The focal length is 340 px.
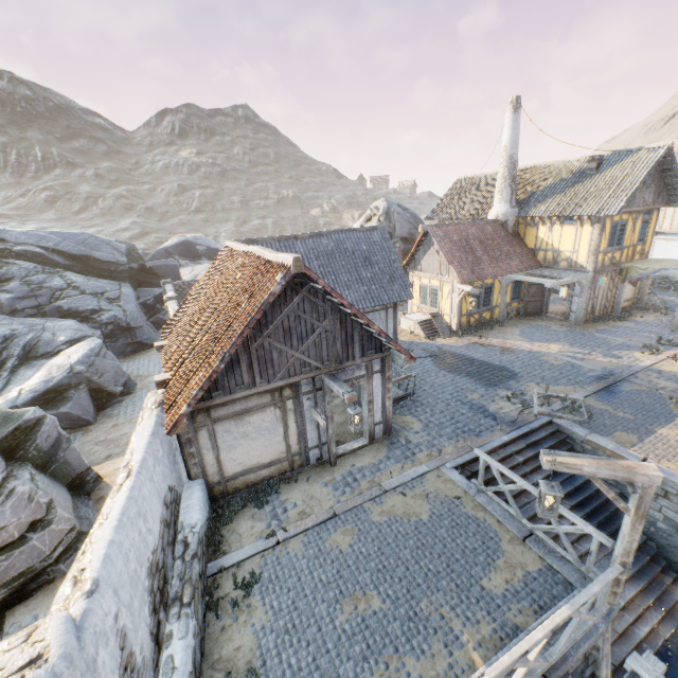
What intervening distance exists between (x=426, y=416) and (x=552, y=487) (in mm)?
6379

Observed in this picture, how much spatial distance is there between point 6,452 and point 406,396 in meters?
11.3

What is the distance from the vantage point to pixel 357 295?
14.5 m

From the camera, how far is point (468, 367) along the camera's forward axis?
49.6 feet

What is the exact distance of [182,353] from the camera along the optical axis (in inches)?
358

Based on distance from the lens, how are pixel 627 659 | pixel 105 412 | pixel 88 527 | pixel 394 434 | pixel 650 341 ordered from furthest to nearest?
pixel 650 341
pixel 105 412
pixel 394 434
pixel 88 527
pixel 627 659

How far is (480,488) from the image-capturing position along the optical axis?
845cm

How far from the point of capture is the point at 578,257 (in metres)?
18.4

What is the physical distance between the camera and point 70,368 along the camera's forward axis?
42.0 ft

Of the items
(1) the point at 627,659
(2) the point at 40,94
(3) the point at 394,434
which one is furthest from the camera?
(2) the point at 40,94

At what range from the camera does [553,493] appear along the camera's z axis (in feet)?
17.5

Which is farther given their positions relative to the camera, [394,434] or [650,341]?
[650,341]

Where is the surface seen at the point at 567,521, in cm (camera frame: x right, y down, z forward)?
(623, 499, 925)

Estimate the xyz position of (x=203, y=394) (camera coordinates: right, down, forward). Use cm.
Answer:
(-298, 123, 747)

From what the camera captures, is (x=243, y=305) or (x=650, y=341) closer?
(x=243, y=305)

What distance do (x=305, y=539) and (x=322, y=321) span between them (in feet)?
16.4

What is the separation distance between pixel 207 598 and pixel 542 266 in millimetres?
22096

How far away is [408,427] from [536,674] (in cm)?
658

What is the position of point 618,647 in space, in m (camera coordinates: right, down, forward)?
(6.42, 7.10, 7.79)

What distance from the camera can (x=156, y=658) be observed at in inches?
200

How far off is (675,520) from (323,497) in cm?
912

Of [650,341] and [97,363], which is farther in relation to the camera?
[650,341]

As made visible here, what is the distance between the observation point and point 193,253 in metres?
32.2
